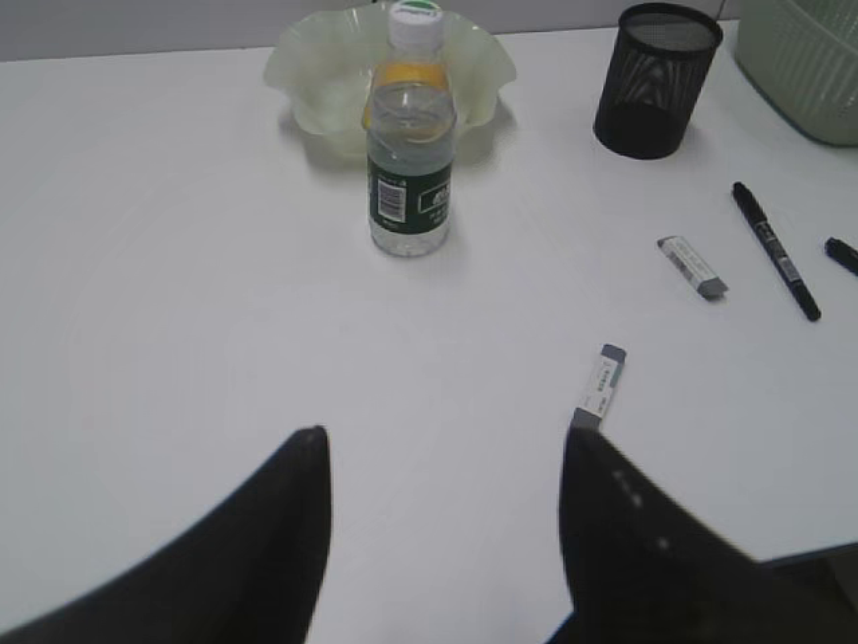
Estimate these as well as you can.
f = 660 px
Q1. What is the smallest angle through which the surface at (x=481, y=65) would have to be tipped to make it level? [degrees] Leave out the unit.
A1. 51

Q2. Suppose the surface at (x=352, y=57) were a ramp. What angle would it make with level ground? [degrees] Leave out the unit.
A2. 58

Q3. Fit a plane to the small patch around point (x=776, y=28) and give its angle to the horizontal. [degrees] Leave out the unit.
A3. 85

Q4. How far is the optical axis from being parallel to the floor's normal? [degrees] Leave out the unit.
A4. 39

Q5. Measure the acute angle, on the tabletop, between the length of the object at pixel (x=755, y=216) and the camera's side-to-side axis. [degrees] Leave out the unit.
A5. 85

